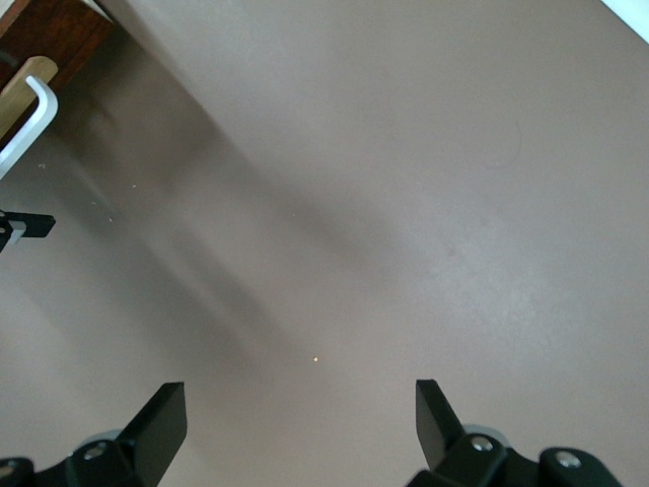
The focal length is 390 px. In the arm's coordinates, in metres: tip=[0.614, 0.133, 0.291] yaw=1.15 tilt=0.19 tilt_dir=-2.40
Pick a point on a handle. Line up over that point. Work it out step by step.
Handle: at (44, 114)
Where the gripper would land: (360, 286)
Offset right in the image ≈ -0.256 m
Offset up in the image ≈ 0.167 m
Image right, in the arm's axes = (cos(yaw), sin(yaw)) = (cos(1.15), sin(1.15)) = (0.408, 0.913)
Image up, in the arm's axes = (-sin(yaw), cos(yaw)) = (-0.913, 0.408)
Move = offset right × image right + offset up × image up = -0.256 × (0.408, 0.913) + 0.167 × (-0.913, 0.408) = (-0.257, -0.166) m
Goal = tip + move = (0.614, 0.133) + (-0.257, -0.166) = (0.357, -0.033) m
Length of the move = √((-0.257)² + (-0.166)²) = 0.306 m
Lined up before the move (within 0.02 m)? 0.306 ≥ 0.02, so no
